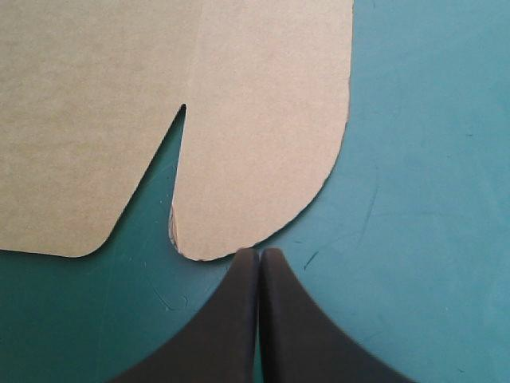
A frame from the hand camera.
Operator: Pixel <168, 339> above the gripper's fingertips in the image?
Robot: no
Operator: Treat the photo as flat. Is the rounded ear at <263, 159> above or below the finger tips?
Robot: above
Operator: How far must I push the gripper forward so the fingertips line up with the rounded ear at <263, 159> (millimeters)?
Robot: 107 mm
